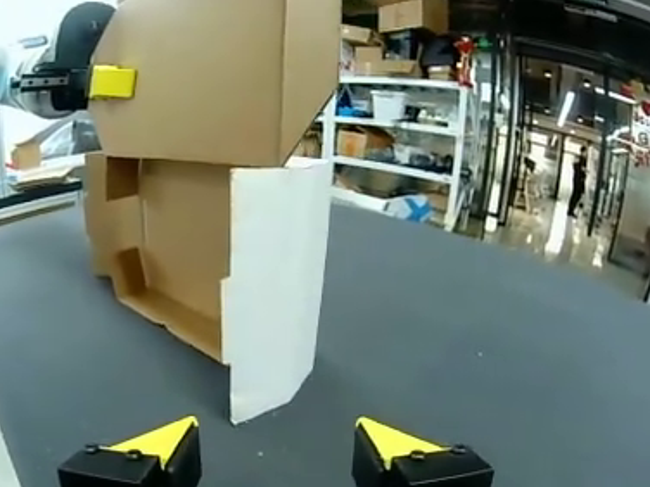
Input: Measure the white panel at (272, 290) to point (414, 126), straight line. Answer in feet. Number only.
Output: 9.0
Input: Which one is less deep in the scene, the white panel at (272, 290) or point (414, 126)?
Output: white panel at (272, 290)
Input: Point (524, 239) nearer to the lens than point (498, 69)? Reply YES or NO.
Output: NO
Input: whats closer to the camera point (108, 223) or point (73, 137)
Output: point (108, 223)
